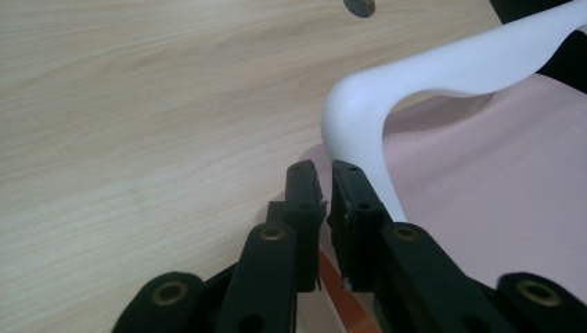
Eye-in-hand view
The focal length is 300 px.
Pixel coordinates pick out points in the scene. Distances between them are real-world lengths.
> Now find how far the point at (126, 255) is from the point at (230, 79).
19.6 centimetres or so.
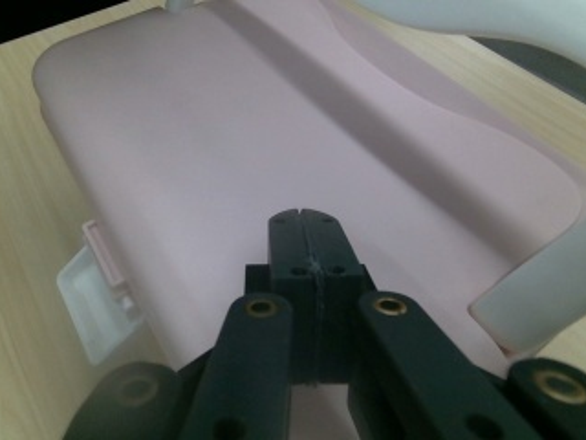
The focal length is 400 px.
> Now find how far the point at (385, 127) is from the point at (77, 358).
22.8 centimetres or so.
